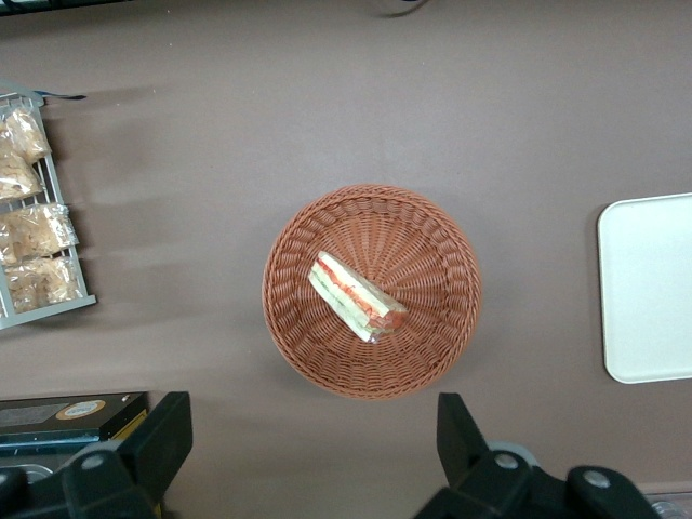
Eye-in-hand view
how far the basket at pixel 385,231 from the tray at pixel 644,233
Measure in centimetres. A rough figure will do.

37 centimeters

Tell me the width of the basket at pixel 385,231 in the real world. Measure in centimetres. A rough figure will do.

29 centimeters

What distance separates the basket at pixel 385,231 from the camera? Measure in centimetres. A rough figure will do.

60 centimeters

